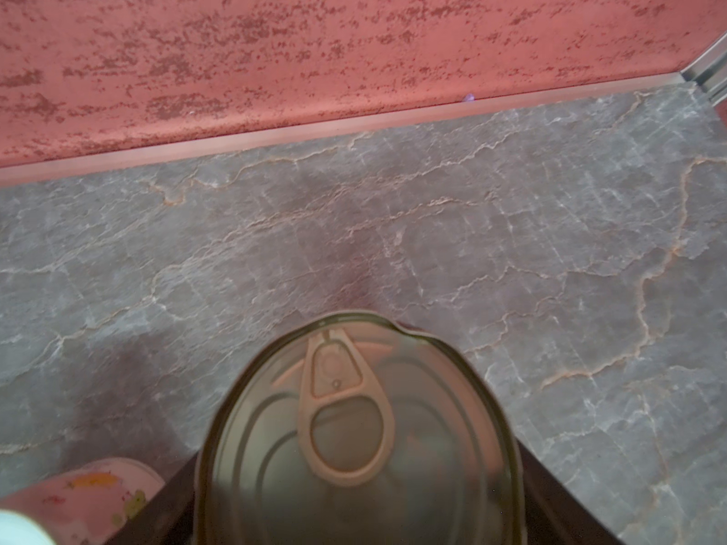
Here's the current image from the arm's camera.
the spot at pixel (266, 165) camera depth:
21.6 cm
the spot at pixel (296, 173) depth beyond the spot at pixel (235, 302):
2.9 cm
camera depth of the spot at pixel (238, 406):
7.3 cm
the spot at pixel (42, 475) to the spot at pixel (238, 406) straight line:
17.2 cm
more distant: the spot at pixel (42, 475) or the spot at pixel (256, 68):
The spot at pixel (256, 68)
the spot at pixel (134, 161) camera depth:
21.3 cm
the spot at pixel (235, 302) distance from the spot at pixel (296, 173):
9.3 cm
